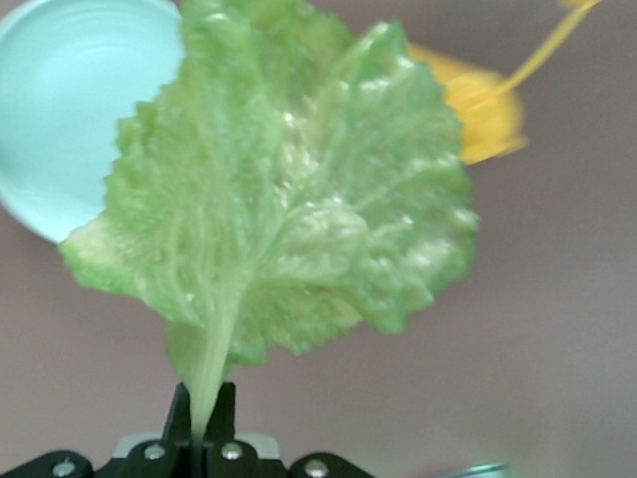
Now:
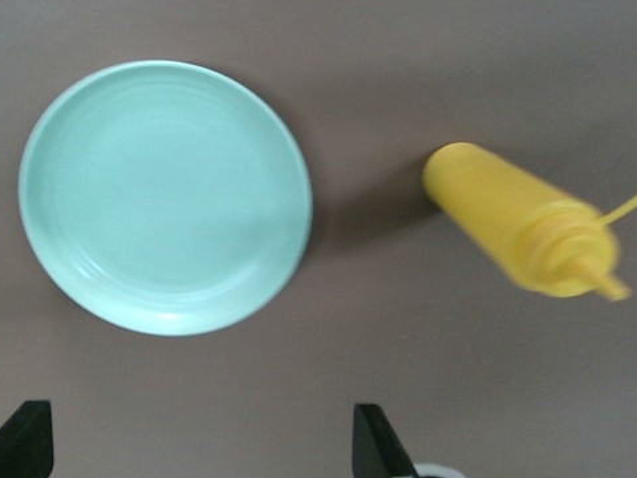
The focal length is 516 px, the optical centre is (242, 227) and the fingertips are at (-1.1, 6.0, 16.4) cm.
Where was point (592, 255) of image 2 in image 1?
[499, 118]
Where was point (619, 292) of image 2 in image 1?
[521, 144]
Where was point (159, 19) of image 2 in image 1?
out of view
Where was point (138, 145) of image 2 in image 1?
[80, 73]
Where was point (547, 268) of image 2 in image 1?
[457, 137]
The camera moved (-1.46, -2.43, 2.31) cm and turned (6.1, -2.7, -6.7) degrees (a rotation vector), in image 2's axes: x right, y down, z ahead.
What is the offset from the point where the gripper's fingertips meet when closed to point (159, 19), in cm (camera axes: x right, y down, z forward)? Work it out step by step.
Match in image 1: out of view, so can't triangulate
Estimated depth: about 33.5 cm
Right of the camera: about -5.4 cm
Down from the camera: about -13.7 cm
Offset = (right, down, depth) - fingertips = (-5.4, -13.7, 33.5) - (-1.1, 6.0, 16.4) = (-4.3, -19.7, 17.1) cm
Between the fingers? no
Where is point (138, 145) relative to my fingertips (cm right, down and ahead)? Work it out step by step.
Match in image 1: (80, 73)
Lens distortion: small
With the camera's turn undone = (80, 73) rotated by (-6.1, 2.7, 6.7) degrees = (125, 117)
Disparity in y = 117 - 145 = -28 px
Pixels from centre = 117 - 227 = -110 px
Depth = (focal length * move down - pixels from centre * move ahead) / disparity = (516 * (-2.43) - (-110) * 2.31) / (-28) = (-1253.88 - (-254.1)) / (-28) = -999.78 / (-28) = 35.7 cm
Right of the camera = (x - centre x) * depth / focal length = (138 - 242) * 35.7 / 516 = -7.2 cm
Down from the camera = (y - centre y) * depth / focal length = (145 - 227) * 35.7 / 516 = -5.7 cm
Offset = (right, down, depth) - fingertips = (-7.2, -5.7, 35.7) - (-1.1, 6.0, 16.4) = (-6.1, -11.7, 19.3) cm
Between the fingers? no
